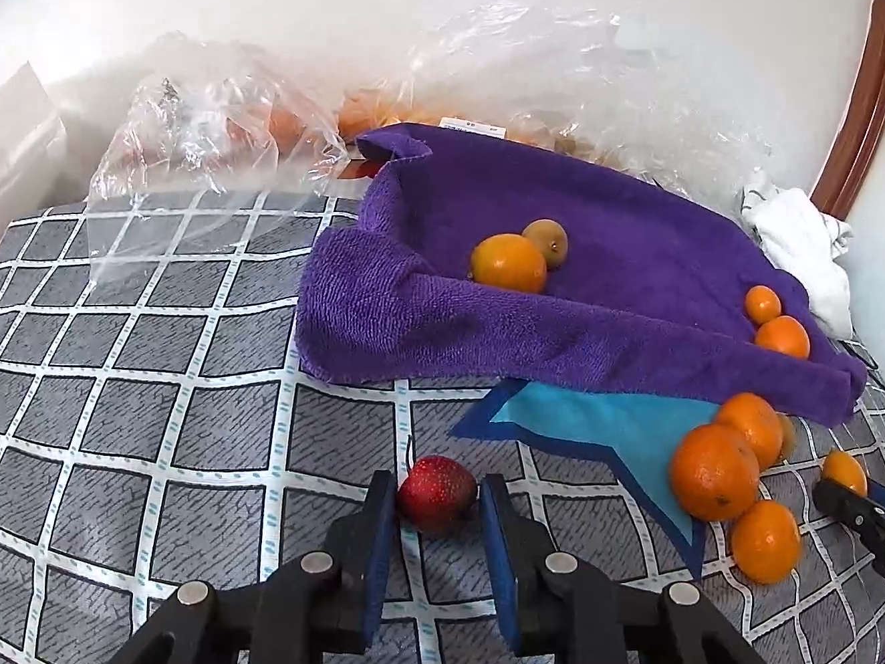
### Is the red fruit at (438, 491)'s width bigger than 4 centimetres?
no

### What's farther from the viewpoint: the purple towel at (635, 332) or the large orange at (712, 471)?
the purple towel

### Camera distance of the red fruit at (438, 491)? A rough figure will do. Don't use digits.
eleven centimetres

